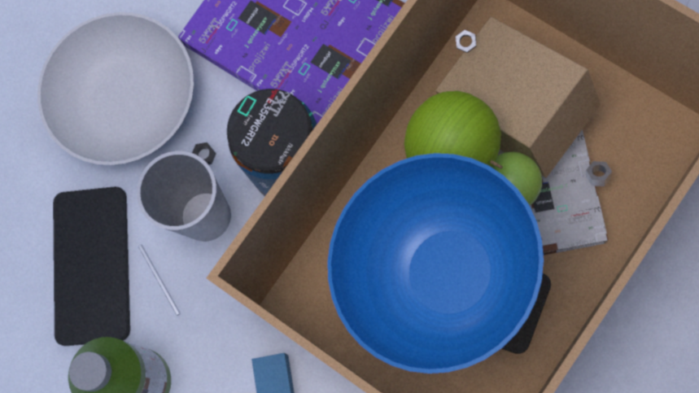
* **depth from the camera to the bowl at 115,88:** 105.7cm
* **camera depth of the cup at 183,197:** 100.9cm
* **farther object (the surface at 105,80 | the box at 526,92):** The surface at 105,80
